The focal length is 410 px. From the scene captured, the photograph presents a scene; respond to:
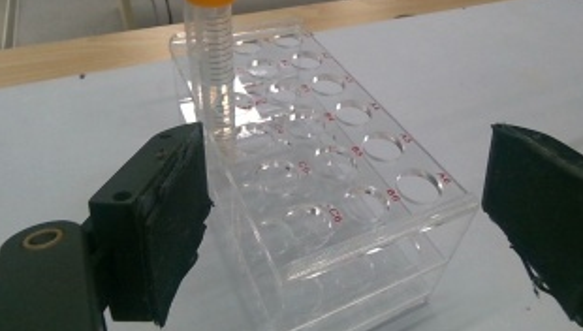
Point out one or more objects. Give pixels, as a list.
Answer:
- clear plastic rack [328, 200]

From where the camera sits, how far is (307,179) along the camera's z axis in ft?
0.511

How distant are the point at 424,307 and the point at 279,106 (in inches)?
4.59

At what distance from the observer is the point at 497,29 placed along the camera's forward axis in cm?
41.7

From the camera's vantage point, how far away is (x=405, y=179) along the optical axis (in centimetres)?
15.9

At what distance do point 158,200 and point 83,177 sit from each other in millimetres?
192

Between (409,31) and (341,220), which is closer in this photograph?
(341,220)

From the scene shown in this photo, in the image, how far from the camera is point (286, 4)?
2023 millimetres

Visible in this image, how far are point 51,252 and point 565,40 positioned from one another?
0.494m

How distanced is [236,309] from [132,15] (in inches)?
60.22

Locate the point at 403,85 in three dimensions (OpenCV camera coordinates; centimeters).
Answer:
(9.2, -6.5, 32.9)

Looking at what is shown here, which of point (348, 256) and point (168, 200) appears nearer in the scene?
point (168, 200)

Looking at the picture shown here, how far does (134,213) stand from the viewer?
69 millimetres

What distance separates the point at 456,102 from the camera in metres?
0.317

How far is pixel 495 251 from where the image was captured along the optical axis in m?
0.218

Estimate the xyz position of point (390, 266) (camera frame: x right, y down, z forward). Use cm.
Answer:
(4.1, 4.1, 16.9)

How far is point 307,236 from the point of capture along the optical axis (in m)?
0.138

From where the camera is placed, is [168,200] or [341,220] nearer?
[168,200]
